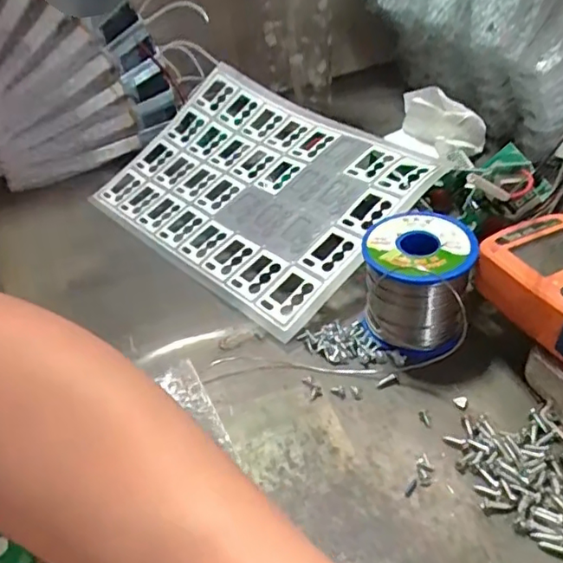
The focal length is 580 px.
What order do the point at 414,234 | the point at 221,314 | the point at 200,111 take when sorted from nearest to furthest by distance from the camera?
the point at 414,234 → the point at 221,314 → the point at 200,111

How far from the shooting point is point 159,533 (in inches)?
6.33

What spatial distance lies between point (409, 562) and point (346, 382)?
10.8 centimetres

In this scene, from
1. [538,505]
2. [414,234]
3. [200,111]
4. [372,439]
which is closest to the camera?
[538,505]

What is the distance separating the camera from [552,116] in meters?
0.504

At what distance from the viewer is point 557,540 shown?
10.34 inches

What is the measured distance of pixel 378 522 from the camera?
27.8cm

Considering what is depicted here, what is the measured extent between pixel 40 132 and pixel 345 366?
354mm

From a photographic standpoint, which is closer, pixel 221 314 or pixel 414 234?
pixel 414 234

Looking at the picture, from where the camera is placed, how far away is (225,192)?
47.8 centimetres

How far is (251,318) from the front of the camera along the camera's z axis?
15.23 inches

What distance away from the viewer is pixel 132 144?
1.860 ft

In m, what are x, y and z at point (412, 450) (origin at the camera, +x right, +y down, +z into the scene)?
(0.069, 0.089, 0.307)

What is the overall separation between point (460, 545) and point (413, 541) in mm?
21

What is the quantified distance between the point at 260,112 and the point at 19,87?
213 millimetres

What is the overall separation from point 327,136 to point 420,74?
0.733 feet

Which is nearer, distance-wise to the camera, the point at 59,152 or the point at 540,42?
the point at 540,42

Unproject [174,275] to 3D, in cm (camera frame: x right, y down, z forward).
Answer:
(-7.8, -0.4, 42.7)

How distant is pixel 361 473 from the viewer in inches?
11.78

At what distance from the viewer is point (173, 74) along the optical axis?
22.43 inches

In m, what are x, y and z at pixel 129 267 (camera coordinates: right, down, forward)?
(-0.115, -0.011, 0.442)

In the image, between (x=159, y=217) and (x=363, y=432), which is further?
(x=159, y=217)

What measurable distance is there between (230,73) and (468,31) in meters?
0.213
